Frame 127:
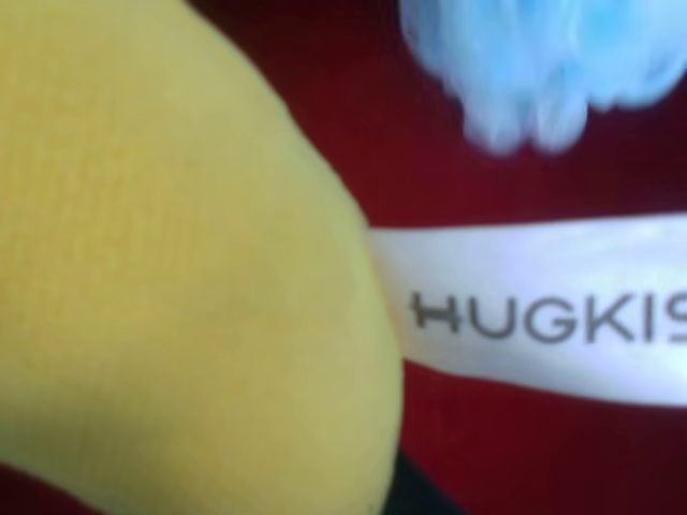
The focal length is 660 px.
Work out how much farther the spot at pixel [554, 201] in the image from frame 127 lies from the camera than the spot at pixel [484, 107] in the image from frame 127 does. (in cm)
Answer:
5.1
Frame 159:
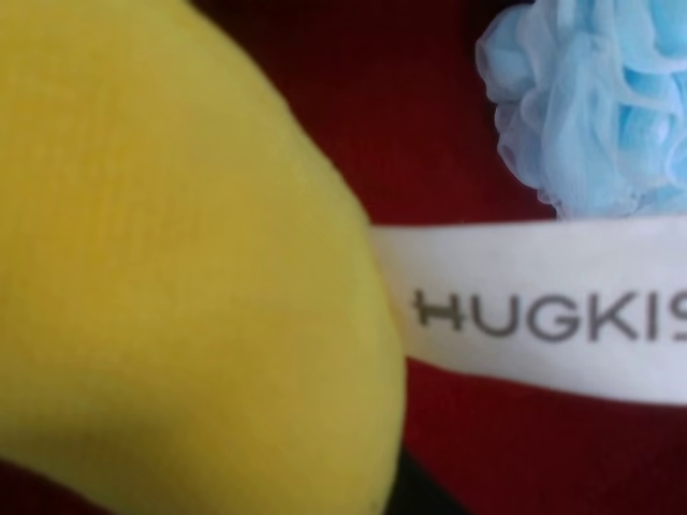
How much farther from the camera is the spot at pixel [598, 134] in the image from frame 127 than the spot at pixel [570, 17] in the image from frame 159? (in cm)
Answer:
6.6
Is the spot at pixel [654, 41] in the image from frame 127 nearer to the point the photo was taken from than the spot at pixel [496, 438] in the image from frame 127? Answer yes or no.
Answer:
yes
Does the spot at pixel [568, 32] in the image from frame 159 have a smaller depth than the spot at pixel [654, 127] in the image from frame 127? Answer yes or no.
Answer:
yes
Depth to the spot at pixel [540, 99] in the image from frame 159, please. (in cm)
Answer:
27.5
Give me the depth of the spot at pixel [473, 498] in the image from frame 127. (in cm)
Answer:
33.6
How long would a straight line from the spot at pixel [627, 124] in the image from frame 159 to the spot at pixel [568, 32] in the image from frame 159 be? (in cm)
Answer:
4.5
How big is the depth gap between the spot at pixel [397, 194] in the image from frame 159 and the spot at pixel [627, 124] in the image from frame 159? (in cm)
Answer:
6.8
